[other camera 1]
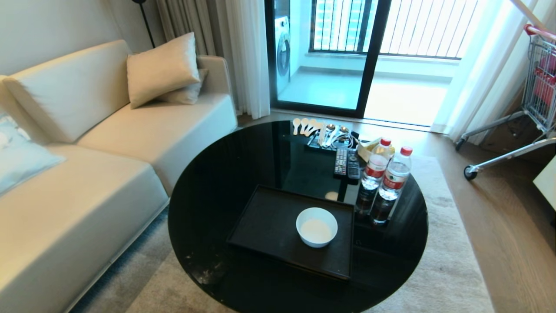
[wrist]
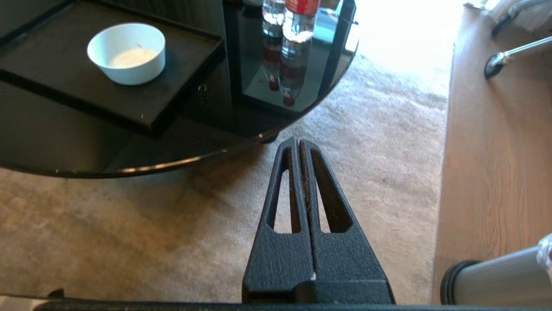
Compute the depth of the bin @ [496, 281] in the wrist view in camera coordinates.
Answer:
0.589 m
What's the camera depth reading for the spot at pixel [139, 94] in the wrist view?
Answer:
0.453 m
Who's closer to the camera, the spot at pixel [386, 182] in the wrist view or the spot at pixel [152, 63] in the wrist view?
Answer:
The spot at pixel [152, 63] in the wrist view
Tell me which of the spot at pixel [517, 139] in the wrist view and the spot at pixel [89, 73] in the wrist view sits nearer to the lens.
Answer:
The spot at pixel [89, 73] in the wrist view
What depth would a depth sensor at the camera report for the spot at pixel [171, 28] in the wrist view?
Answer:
0.553 m
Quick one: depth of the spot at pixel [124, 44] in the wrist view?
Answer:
0.499 m
